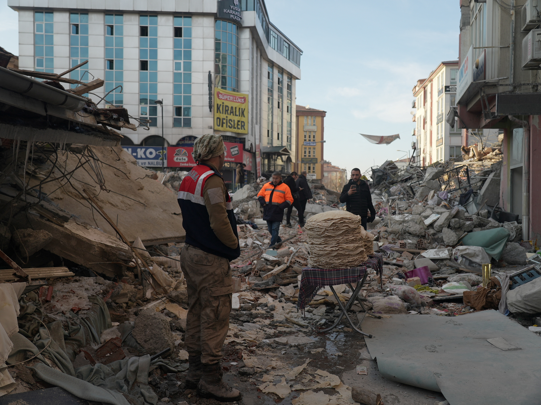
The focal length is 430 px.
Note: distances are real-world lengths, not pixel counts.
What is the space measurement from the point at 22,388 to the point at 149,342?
1504 millimetres

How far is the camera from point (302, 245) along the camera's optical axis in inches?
417

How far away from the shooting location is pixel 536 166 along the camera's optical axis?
1069 centimetres

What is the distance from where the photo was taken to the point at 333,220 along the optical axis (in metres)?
5.03

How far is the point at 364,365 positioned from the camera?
4.13 metres

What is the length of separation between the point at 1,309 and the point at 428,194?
16.7 metres

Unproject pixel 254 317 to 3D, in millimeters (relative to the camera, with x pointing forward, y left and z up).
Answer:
(5891, 211, -1568)

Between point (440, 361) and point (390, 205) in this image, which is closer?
point (440, 361)

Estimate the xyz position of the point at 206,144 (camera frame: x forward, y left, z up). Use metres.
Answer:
(3.46, 0.51, 0.46)

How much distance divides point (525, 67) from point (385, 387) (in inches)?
354

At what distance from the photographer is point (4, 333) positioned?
2.67 metres

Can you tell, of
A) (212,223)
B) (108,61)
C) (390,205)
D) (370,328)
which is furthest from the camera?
(108,61)

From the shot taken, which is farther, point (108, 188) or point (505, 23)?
point (505, 23)

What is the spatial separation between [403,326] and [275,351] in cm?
155

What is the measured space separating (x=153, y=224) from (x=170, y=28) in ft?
108

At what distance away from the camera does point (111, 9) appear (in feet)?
120

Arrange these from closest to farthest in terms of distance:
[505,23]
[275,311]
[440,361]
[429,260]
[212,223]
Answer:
[212,223], [440,361], [275,311], [429,260], [505,23]

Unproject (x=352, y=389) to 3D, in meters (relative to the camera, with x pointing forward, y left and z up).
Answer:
(3.52, -0.66, -1.52)

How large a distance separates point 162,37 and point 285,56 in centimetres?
1872

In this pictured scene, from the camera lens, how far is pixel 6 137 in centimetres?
364

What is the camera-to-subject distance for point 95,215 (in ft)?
24.4

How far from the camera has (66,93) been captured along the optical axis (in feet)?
11.8

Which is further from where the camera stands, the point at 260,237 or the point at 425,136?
the point at 425,136
